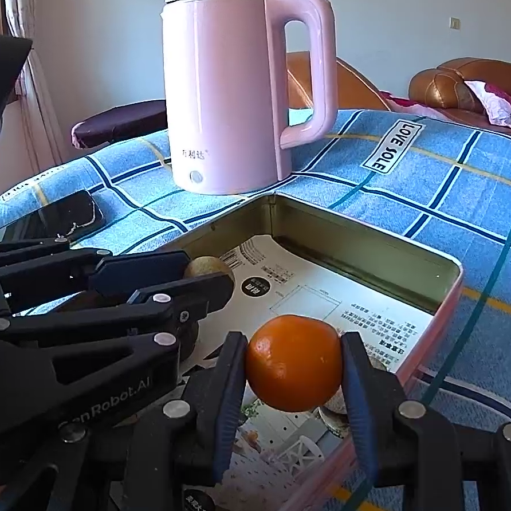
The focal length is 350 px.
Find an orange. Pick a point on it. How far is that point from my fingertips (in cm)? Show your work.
Where the fingertips would meet: pixel (293, 347), depth: about 12.9 cm
Orange: pixel (295, 362), depth: about 10.1 cm
Forward = object depth - fingertip depth = 10.1 - 12.9 = -2.8 cm
Right of the fingertips: about 0.0 cm
Down from the fingertips: about -0.3 cm
Total distance = sqrt(forward^2 + right^2 + down^2) = sqrt((-2.8)^2 + 0.0^2 + (-0.3)^2) = 2.8 cm
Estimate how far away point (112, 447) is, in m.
0.063
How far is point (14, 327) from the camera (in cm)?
7.9
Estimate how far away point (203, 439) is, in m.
0.068
